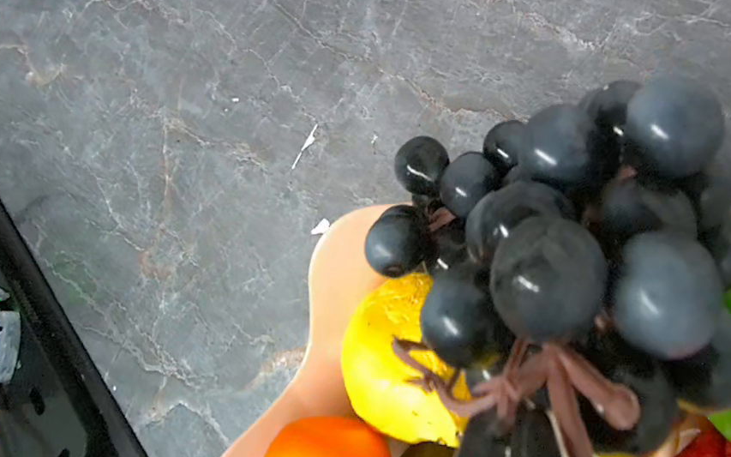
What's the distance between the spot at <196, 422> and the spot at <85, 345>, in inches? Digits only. 3.5
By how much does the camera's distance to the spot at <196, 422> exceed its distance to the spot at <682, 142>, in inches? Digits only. 9.6
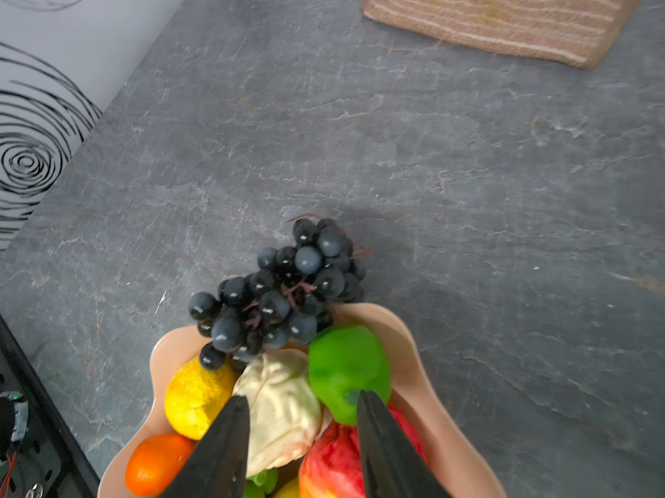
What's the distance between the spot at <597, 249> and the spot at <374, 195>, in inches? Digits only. 6.7
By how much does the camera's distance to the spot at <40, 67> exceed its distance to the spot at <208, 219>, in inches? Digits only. 2.9
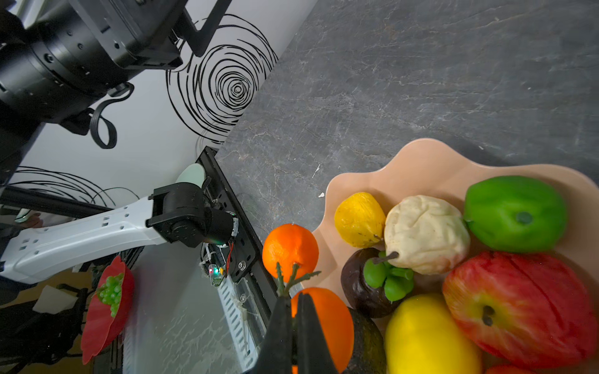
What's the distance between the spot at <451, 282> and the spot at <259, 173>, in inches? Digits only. 14.2
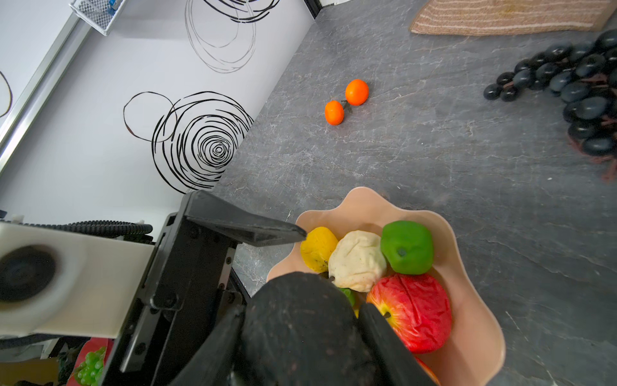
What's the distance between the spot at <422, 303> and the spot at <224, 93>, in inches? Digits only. 26.8
